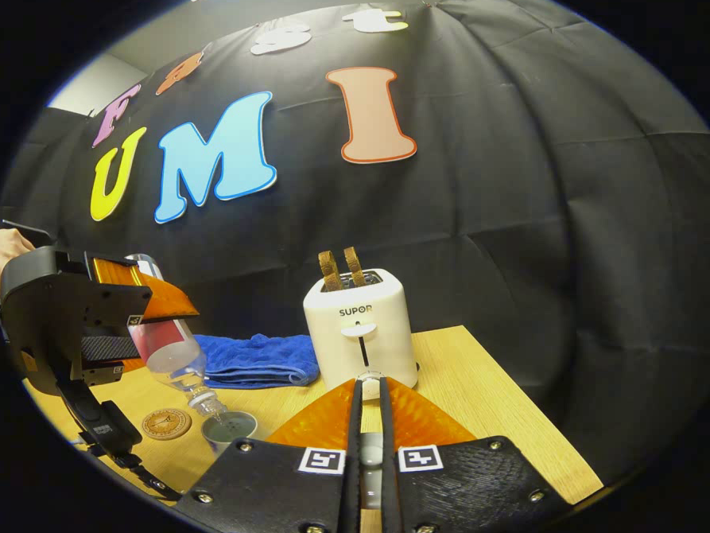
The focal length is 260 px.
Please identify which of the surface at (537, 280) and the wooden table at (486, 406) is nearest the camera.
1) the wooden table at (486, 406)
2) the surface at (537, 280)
1)
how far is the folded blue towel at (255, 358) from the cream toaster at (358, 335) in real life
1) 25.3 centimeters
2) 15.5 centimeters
1)
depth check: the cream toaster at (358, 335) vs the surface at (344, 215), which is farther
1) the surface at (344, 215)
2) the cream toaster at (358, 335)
1)
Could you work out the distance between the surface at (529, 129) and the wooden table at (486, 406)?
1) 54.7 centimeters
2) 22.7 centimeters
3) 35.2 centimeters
1)
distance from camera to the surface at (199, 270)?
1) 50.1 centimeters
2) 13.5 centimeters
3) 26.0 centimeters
1)
